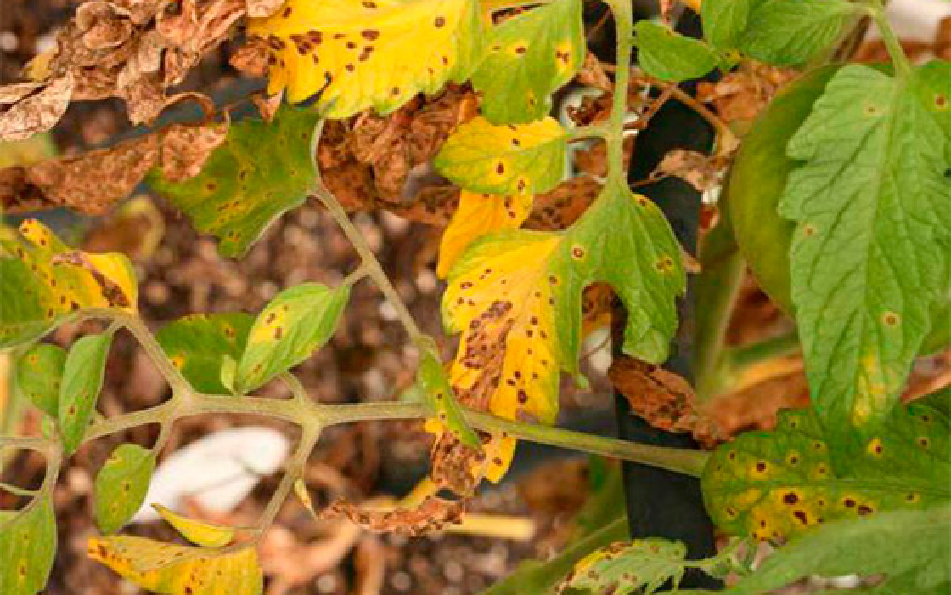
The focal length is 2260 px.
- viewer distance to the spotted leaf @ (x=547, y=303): 56.5 cm
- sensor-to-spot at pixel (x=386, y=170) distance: 61.1 cm
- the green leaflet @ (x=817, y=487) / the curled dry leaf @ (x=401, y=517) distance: 10.6 cm
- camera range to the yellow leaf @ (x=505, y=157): 55.3 cm
